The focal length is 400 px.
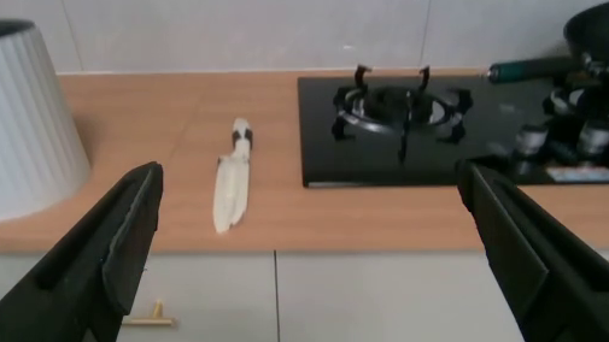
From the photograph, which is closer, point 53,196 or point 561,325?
point 561,325

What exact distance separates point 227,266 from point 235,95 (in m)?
0.364

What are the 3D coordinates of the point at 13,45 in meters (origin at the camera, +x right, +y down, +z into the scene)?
(-0.306, -0.133, 0.399)

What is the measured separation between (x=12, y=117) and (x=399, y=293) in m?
0.501

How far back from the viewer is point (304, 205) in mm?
456

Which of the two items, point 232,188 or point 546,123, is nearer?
point 232,188

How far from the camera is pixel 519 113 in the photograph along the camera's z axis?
2.176 ft

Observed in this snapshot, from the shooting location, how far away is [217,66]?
932 millimetres

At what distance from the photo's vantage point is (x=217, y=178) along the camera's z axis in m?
0.479

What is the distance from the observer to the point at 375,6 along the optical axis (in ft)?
2.892

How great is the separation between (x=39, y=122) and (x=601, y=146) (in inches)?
28.49

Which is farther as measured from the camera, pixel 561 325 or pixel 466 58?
pixel 466 58

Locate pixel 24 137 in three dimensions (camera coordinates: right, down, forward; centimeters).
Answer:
(-31.3, -3.7, 42.3)

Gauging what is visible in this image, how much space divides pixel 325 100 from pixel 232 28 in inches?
13.22

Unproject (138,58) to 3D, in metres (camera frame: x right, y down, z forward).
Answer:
(-0.391, -0.265, 0.910)

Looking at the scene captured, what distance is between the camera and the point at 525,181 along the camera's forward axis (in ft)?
1.669

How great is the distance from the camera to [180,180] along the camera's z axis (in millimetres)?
491

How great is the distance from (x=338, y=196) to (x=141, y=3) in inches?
26.54

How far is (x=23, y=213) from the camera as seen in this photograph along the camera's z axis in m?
0.445

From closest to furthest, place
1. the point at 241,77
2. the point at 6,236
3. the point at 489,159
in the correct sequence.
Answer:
the point at 6,236, the point at 489,159, the point at 241,77

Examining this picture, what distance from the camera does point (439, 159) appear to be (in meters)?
0.543

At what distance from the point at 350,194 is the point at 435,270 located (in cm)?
14.6

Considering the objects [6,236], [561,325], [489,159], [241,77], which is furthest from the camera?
[241,77]
